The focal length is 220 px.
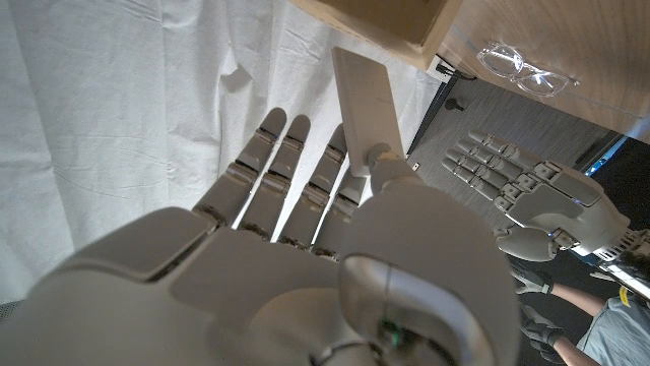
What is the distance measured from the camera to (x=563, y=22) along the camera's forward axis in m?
0.221

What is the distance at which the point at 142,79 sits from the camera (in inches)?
17.41

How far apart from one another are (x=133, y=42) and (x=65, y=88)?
0.136 meters

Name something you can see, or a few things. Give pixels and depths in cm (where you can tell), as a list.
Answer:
- calculator (367, 97)
- box (391, 23): 12.4 cm

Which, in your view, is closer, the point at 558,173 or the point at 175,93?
the point at 558,173

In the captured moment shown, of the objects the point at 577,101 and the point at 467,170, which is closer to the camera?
the point at 467,170

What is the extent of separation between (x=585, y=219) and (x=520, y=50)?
23.6cm

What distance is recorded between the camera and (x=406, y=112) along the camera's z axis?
0.869 metres

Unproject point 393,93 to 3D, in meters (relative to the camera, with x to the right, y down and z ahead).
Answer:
(0.255, -0.308, 0.787)

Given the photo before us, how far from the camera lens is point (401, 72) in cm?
75.7

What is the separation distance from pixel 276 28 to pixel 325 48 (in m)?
0.144

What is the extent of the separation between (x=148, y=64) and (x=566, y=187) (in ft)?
2.276

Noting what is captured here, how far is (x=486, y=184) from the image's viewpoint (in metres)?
0.345

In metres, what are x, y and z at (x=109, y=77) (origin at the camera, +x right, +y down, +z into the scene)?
(-0.386, -0.186, 0.411)

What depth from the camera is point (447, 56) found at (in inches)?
24.98

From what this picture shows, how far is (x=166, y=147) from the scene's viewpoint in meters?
0.537

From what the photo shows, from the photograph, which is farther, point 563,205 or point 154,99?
point 154,99

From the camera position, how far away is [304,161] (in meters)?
0.747
